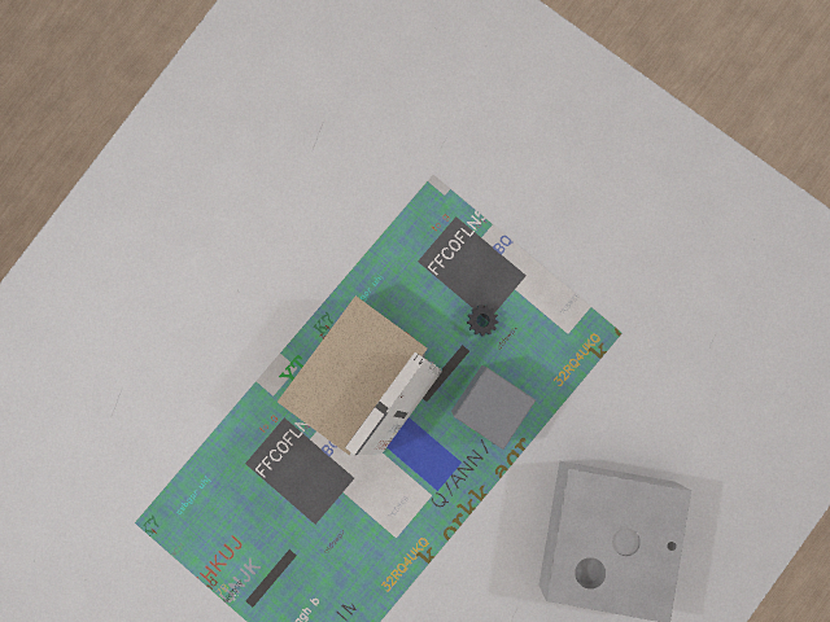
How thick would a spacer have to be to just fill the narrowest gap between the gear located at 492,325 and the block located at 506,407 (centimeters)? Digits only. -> 2.8
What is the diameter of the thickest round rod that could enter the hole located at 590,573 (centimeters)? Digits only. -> 2.8
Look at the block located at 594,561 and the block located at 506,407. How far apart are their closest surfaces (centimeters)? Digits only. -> 6.0
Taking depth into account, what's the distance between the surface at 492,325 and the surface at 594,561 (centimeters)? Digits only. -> 23.6
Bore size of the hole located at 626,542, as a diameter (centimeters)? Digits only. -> 2.5
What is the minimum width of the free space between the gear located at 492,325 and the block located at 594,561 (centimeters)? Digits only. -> 13.9
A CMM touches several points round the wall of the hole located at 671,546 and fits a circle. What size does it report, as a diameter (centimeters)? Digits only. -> 0.8
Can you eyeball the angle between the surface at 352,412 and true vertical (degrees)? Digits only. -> 90
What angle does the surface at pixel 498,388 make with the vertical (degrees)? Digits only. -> 90
